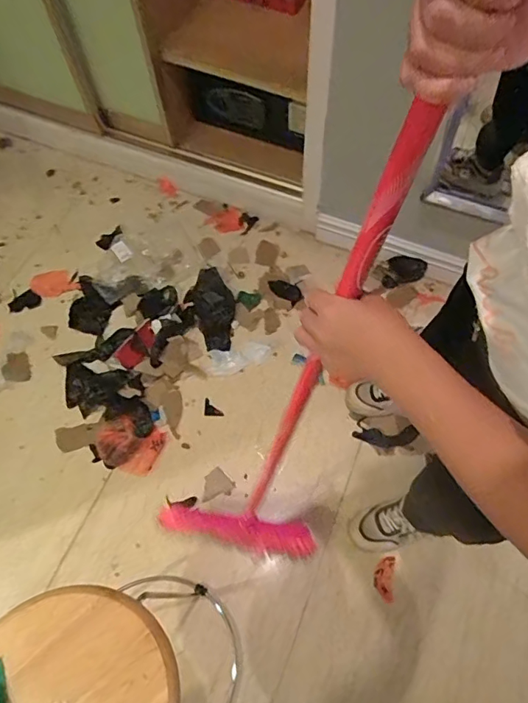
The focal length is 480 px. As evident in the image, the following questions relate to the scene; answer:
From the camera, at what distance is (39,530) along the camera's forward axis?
113.8 cm

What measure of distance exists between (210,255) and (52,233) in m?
0.483

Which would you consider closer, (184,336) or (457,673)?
(457,673)

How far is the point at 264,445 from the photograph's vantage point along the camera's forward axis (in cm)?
118.5

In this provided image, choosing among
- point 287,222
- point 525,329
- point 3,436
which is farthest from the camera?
point 287,222

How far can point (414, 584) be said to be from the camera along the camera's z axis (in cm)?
101.2

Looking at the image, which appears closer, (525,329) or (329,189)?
(525,329)

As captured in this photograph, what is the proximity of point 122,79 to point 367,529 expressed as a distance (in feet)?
4.668

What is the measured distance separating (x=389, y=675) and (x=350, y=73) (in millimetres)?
1302

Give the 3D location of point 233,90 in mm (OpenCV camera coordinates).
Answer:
(-82, -743, 1441)

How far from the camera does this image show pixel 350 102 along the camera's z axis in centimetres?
118.0

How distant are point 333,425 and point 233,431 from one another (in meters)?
0.251

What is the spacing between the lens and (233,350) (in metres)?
1.303

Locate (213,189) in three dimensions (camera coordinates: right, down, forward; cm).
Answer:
(-15.0, -50.2, 155.9)

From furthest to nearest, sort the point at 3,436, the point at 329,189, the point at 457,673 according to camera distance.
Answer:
1. the point at 329,189
2. the point at 3,436
3. the point at 457,673

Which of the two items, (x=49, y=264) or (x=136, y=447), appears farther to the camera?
(x=49, y=264)

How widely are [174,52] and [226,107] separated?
0.648 feet

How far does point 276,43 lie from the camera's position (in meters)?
1.470

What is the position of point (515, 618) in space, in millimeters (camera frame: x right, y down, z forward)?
(565, 600, 1002)

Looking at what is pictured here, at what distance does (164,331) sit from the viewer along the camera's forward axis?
1330mm

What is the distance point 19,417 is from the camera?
127.4 centimetres

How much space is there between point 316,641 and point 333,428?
48.0cm

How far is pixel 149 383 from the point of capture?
4.116ft
